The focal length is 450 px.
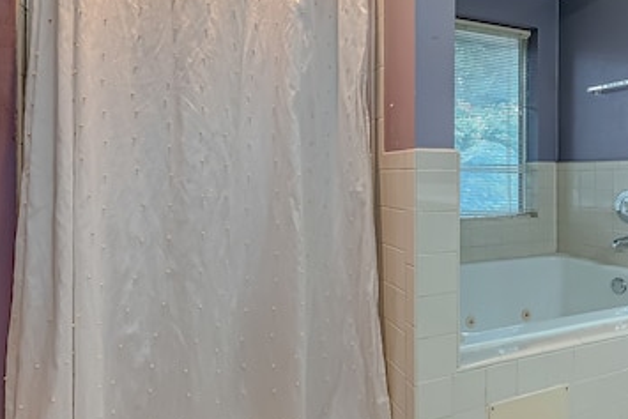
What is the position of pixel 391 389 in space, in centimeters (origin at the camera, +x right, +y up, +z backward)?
(23, -51, -131)

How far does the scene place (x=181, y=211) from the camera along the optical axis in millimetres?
1179

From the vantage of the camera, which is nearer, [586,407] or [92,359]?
[92,359]

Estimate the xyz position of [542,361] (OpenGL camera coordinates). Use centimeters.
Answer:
(66, -43, -127)

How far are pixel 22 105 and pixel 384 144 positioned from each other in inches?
35.6

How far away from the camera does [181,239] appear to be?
118cm

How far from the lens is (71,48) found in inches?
40.9

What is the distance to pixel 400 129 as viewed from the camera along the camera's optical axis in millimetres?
1232

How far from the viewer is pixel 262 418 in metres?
1.28

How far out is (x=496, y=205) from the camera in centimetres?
256

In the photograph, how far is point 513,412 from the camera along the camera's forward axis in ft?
4.10

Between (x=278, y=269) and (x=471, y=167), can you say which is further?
(x=471, y=167)

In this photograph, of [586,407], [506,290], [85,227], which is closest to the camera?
[85,227]

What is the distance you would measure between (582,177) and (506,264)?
69cm

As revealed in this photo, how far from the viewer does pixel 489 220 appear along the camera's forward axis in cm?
250

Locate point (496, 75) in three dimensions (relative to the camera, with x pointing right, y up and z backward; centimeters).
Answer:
(109, 80, -250)

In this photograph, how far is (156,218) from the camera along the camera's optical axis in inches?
45.7

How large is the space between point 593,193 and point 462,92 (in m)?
0.94

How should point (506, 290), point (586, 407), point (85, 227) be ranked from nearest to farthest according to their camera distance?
point (85, 227) → point (586, 407) → point (506, 290)

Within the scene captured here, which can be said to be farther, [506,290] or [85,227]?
[506,290]

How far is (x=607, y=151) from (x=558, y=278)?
0.77 metres

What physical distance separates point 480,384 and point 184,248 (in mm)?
856

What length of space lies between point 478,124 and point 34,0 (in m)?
2.12
